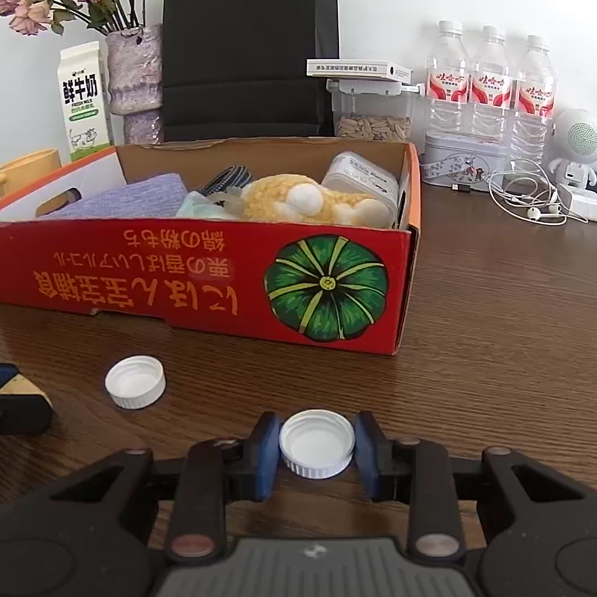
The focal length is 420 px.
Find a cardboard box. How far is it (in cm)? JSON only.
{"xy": [292, 283], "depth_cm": 19.9}
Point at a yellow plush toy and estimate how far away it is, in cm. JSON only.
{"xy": [283, 197], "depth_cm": 23.0}
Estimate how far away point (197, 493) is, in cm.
7.1
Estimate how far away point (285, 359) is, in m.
0.215
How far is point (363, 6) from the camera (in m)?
0.483
